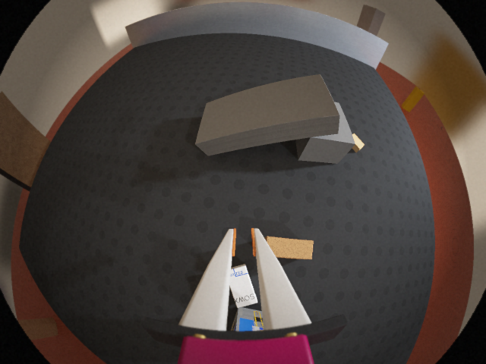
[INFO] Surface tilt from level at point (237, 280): 0°
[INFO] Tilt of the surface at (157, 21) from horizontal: 90°
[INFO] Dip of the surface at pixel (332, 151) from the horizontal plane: 90°
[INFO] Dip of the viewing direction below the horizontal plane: 67°
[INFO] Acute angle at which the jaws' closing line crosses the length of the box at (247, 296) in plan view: 74°
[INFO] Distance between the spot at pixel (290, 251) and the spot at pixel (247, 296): 7.5 centimeters
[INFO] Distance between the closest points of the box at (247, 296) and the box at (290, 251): 2.4 centimeters
